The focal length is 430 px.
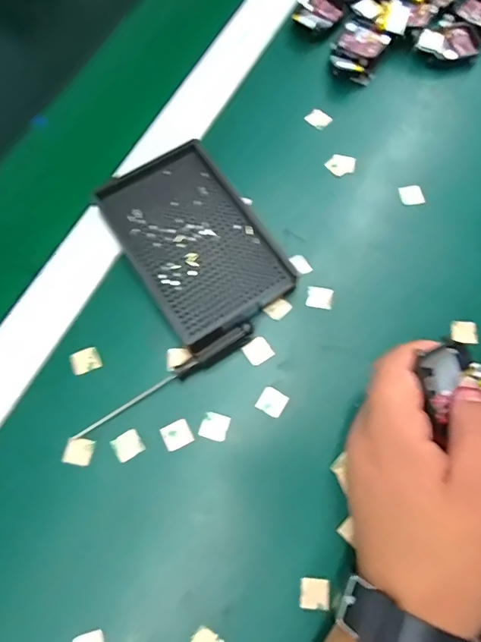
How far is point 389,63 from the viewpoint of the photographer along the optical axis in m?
0.367

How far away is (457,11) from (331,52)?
0.129 m

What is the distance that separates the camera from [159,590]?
1.170 feet

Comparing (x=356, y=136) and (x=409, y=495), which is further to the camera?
(x=356, y=136)

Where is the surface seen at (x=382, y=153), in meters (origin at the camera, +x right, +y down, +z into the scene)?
(0.114, -0.134, 0.347)

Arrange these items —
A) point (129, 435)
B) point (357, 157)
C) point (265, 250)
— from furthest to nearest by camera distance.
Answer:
point (357, 157) > point (265, 250) > point (129, 435)

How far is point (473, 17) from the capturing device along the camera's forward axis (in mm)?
381

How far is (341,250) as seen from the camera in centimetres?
31.6

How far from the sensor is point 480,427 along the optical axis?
0.201m

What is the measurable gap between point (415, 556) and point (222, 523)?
0.783 feet

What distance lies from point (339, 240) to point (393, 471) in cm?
17.4

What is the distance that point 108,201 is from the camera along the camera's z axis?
30.9 cm

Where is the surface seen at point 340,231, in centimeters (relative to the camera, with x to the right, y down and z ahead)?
(7.4, -6.6, 32.0)

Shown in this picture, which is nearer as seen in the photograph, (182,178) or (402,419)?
(402,419)

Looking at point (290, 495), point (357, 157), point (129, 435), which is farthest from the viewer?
point (290, 495)

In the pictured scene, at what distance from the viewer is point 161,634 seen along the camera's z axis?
1.085ft

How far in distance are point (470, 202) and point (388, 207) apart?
0.063 m

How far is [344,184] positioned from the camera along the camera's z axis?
337 mm

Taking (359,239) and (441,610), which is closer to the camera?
(441,610)

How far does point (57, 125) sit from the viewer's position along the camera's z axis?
0.809 metres

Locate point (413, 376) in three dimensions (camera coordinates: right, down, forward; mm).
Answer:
(88, 28, 219)

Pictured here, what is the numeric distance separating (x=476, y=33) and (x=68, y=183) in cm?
71.4

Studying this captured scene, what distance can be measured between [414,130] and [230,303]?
8.50 inches
